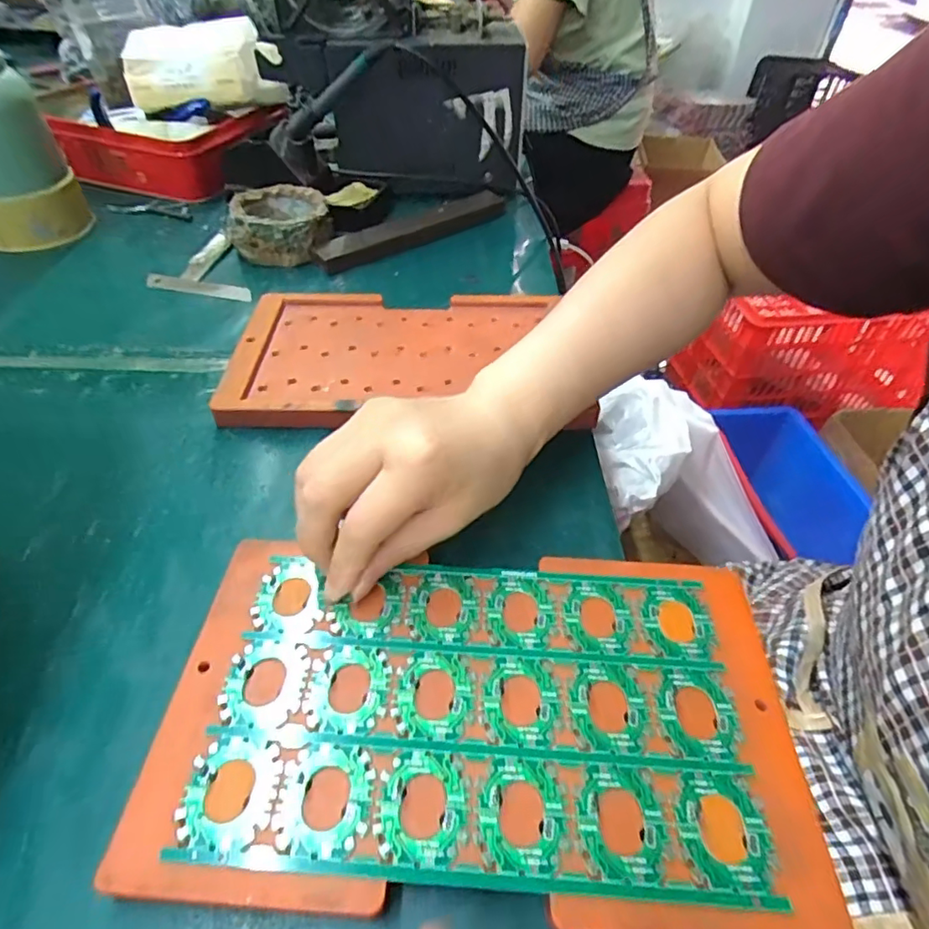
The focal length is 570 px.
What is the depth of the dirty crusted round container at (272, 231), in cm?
50.3
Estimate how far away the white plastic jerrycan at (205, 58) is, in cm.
56.7
